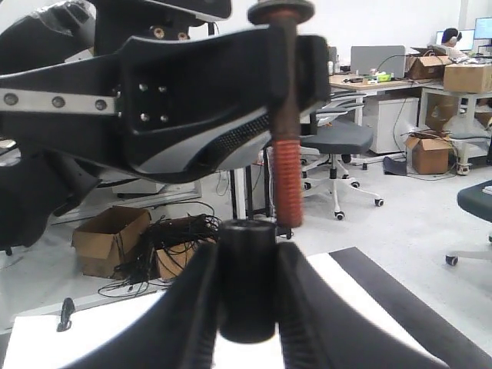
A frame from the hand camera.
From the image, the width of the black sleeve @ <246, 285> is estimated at 0.6 inches.
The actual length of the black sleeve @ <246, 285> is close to 1.3 inches.
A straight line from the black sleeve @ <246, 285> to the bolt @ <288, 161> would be 1.5 inches long.
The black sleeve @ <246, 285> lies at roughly 4.2 inches from the camera.
